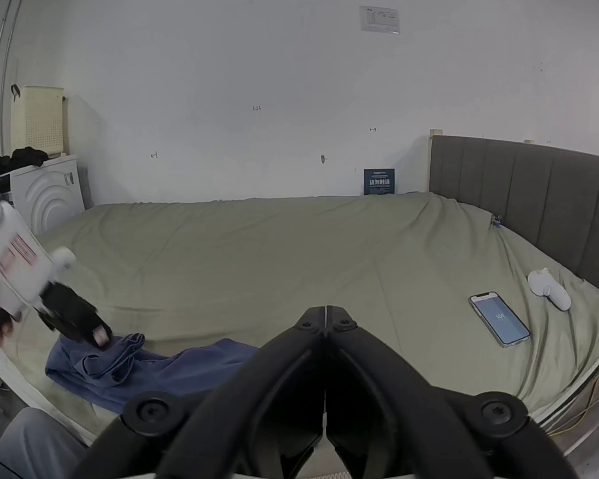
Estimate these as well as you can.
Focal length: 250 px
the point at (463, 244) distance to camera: 595 mm
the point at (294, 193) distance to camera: 1354 mm
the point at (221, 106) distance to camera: 1165 mm
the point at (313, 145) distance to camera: 1241 mm
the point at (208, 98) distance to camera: 1148 mm
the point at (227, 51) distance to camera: 1037 mm
